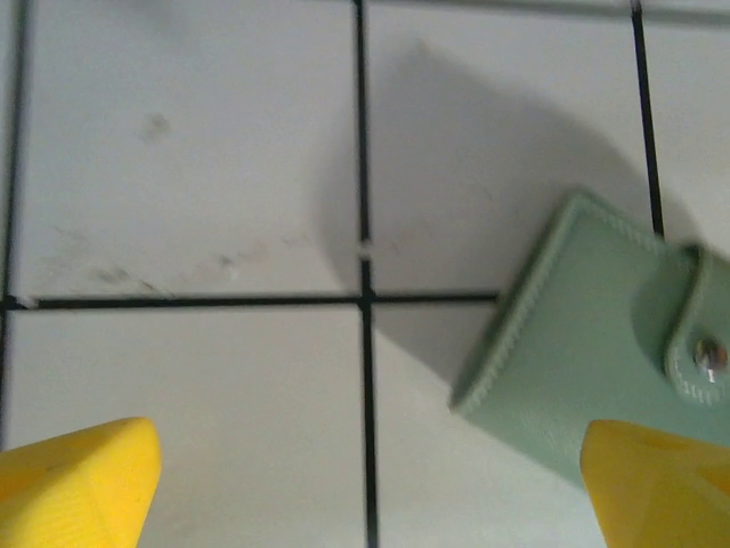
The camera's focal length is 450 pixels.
the camera and the card holder at pixel (599, 344) less than 200 millimetres apart?
A) Yes B) No
Answer: A
How far off is point (33, 465) from the card holder at pixel (599, 344)?
A) 131 millimetres B) 236 millimetres C) 72 millimetres
Answer: A
Kindly provide the distance between point (78, 69) and point (721, 263).
A) 197 millimetres B) 406 millimetres
Answer: A
camera distance: point (721, 263) less than point (33, 465)?
A) No B) Yes
Answer: A
In three-dimensional space, how far apart are point (57, 70) and point (325, 276)?
A) 99 millimetres B) 45 millimetres C) 216 millimetres
Answer: A
i need the depth for point (78, 69)
A) 91 millimetres B) 64 millimetres C) 131 millimetres D) 44 millimetres
Answer: C
